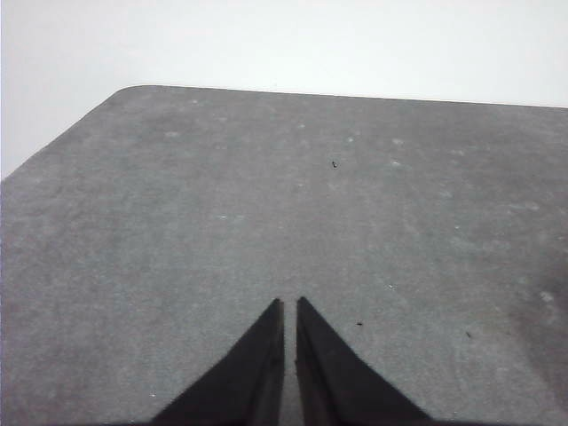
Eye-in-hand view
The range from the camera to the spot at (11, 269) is 12 in.
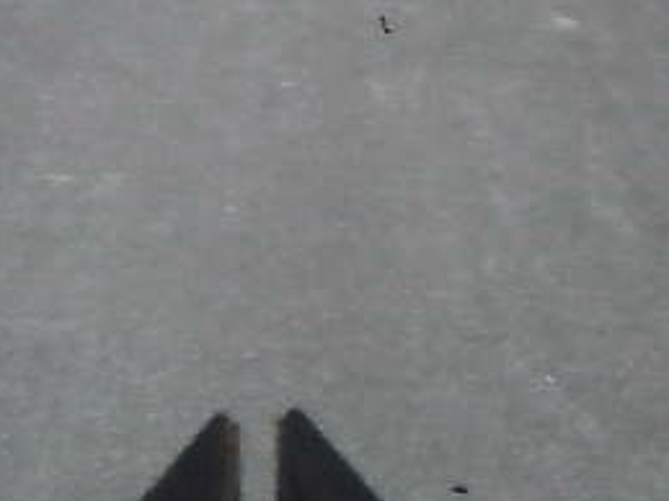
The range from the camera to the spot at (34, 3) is 19 in.
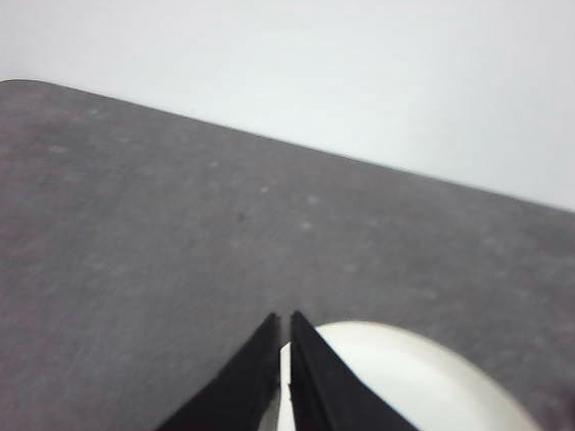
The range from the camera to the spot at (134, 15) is 26 in.
